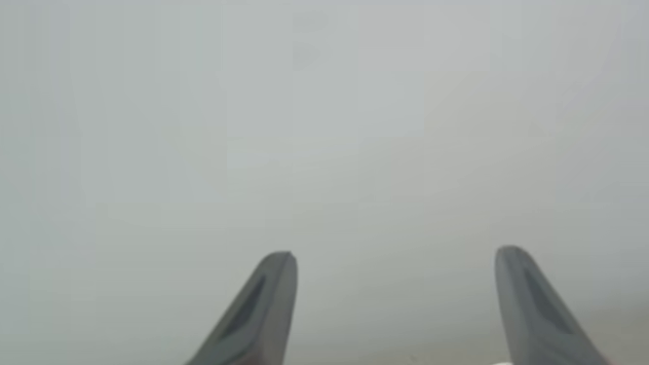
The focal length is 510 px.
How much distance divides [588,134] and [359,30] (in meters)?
0.287

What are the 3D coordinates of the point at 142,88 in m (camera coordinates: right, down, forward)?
(-0.163, -0.084, 0.507)

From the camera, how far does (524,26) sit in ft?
1.675

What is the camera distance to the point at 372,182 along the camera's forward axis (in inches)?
21.44

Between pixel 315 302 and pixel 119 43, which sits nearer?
pixel 119 43

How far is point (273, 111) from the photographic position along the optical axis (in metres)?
0.518

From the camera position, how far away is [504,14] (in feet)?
1.663

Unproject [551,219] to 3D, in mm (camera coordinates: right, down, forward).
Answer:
(274, 43, 573)

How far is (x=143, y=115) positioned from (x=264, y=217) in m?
0.147

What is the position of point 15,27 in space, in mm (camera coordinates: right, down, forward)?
(-260, -131, 488)

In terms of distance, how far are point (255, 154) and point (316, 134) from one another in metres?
0.064

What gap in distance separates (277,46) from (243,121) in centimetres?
7.9

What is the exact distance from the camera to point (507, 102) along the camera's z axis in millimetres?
530

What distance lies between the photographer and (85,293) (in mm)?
558

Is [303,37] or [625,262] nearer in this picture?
[303,37]

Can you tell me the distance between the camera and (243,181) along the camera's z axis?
535 millimetres

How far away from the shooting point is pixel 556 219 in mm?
573

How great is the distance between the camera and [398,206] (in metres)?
0.554

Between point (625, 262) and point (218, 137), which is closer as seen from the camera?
point (218, 137)

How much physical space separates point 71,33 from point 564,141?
1.640 ft

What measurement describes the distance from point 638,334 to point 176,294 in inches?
18.27
